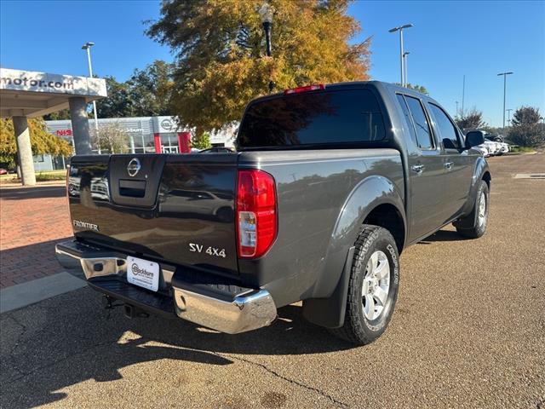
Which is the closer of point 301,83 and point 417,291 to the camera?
point 417,291

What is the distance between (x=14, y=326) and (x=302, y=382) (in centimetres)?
279

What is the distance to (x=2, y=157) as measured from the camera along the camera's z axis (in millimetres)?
26656

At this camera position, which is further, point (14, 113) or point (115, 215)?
point (14, 113)

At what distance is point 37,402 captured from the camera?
2.62m

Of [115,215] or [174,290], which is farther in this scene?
[115,215]

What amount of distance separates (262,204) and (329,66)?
11.8m

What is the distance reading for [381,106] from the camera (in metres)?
3.56

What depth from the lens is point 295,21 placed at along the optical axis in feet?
40.4

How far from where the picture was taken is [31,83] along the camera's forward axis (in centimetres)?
1387

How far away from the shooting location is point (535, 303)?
362 cm

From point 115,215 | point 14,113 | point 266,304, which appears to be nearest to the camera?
point 266,304

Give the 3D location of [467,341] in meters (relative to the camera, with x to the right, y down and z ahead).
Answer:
(1.46, 1.02, 3.04)

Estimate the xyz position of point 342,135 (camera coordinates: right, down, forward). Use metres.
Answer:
(0.64, -0.63, 3.71)

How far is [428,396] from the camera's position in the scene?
243 centimetres

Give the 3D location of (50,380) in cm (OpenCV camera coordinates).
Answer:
(-156, 124, 286)

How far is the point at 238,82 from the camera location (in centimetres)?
1140

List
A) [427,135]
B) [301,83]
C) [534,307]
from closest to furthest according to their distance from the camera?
1. [534,307]
2. [427,135]
3. [301,83]

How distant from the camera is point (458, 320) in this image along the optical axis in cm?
337

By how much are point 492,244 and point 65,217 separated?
8750 millimetres

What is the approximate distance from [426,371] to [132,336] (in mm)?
2322

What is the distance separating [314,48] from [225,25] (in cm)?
279

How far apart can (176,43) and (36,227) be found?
7958 mm
